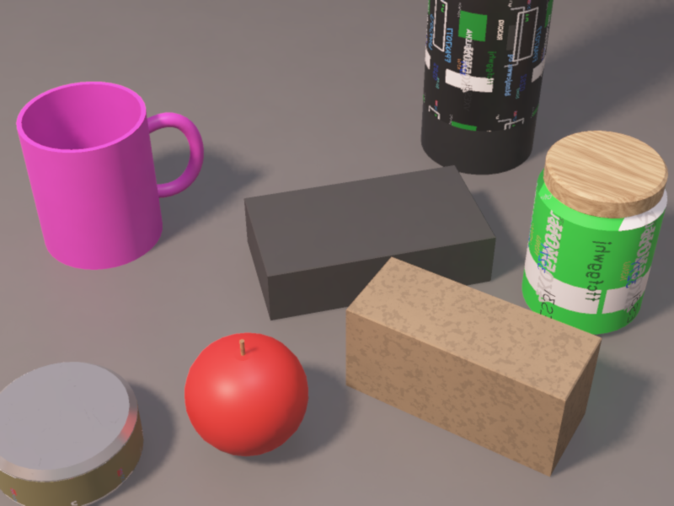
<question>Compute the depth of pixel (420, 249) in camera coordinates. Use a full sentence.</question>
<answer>From the lens, pixel (420, 249) is about 0.677 m away.</answer>
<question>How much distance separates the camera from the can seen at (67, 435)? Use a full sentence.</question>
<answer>The range from the camera to the can seen at (67, 435) is 0.569 m.</answer>
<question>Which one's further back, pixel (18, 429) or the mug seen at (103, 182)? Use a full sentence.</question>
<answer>Between pixel (18, 429) and the mug seen at (103, 182), the more distant from the lens is the mug seen at (103, 182).</answer>
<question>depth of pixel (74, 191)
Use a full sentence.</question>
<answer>Pixel (74, 191) sits 0.679 m from the camera.</answer>
